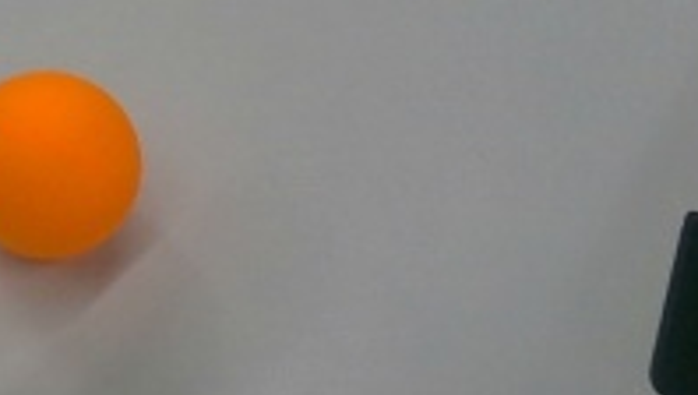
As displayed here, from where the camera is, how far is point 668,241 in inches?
9.45

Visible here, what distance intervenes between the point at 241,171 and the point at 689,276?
124 millimetres

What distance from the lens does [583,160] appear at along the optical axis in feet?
0.81

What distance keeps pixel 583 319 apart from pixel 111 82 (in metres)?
0.14

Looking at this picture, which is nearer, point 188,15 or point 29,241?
point 29,241

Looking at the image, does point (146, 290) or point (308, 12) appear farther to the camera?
point (308, 12)

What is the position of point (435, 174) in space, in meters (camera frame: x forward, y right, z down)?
(0.224, 0.023, -0.006)

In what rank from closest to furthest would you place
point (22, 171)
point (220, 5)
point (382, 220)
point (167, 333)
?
point (22, 171), point (167, 333), point (382, 220), point (220, 5)

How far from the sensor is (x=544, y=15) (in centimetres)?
28.0

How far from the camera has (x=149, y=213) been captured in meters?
0.18

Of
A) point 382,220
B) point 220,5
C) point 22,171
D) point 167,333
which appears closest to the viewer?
point 22,171

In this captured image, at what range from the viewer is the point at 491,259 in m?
0.21

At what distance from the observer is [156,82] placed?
0.21 metres

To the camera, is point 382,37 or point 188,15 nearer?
point 188,15

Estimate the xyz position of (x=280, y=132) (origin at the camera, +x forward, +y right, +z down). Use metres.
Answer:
(0.213, -0.020, -0.018)

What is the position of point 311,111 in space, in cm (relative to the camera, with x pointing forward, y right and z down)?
(22.1, -1.1, -2.5)

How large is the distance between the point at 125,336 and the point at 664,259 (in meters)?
0.15

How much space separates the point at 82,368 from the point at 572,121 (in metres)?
0.17

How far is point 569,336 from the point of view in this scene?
0.21m

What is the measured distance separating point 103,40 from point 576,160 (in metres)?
0.14

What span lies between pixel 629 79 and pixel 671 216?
54mm

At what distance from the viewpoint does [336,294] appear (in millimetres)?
191

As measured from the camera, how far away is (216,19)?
0.752 ft
